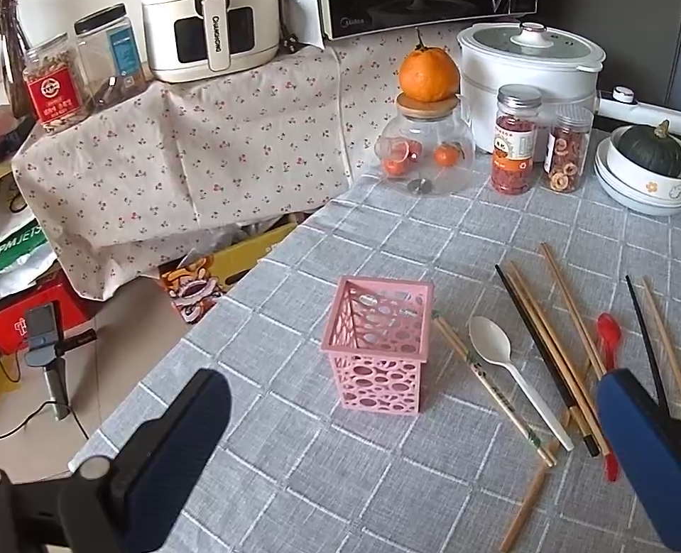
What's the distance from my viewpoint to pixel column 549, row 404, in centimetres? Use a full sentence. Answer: The range from the camera to pixel column 549, row 404 is 35.2 cm.
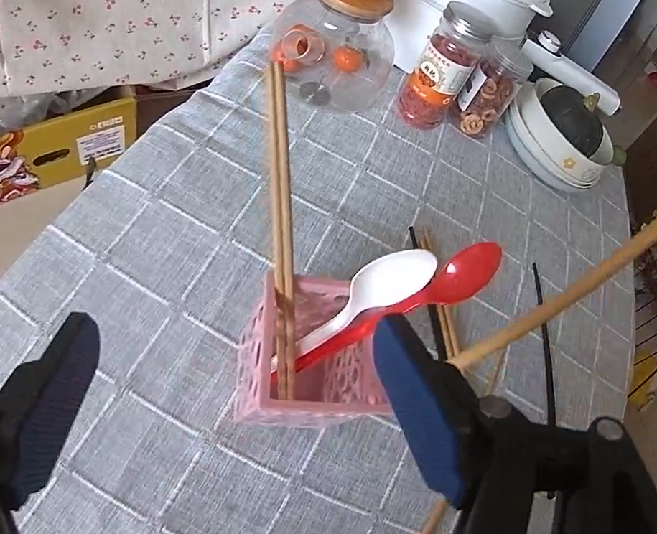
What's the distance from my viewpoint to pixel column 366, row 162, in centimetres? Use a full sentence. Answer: The range from the camera to pixel column 366, row 162 is 43.8 cm.
